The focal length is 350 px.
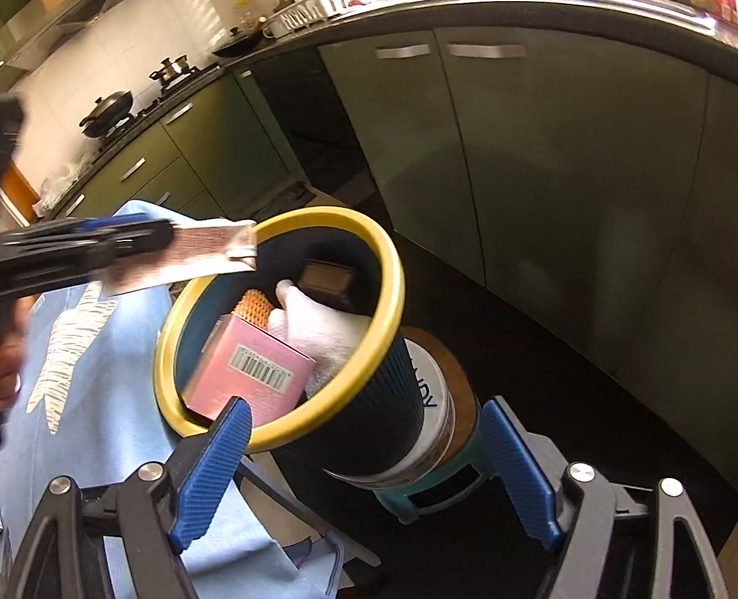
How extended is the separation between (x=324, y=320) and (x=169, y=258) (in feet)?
0.469

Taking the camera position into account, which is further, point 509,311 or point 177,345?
point 509,311

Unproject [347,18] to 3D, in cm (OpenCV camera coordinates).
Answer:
(-4.7, -62.2, 58.5)

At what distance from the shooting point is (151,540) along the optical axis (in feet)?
0.151

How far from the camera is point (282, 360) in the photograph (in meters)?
0.259

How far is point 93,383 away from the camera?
8.34 inches

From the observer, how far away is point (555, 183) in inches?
18.68

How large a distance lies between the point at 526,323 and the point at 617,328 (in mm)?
326

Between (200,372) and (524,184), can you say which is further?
(524,184)

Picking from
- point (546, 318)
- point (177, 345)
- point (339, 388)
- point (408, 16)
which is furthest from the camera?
point (546, 318)

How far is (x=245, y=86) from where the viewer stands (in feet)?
4.274

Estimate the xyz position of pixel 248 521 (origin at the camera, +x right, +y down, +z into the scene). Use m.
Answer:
(-0.070, 0.127, 0.162)

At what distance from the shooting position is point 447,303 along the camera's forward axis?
100.5 cm

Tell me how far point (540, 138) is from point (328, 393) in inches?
18.51

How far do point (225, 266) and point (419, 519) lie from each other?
0.709 meters

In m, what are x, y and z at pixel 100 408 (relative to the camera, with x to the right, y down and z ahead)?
(-0.196, 0.078, 0.190)

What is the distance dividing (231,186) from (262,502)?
1450 millimetres

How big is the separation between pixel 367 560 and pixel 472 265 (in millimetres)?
790

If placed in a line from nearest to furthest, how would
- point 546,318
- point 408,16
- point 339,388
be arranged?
point 339,388, point 408,16, point 546,318

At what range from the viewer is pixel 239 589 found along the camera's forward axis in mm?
148

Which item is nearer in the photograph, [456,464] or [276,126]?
[456,464]

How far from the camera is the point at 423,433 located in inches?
16.59

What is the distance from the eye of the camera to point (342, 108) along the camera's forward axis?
84.0cm
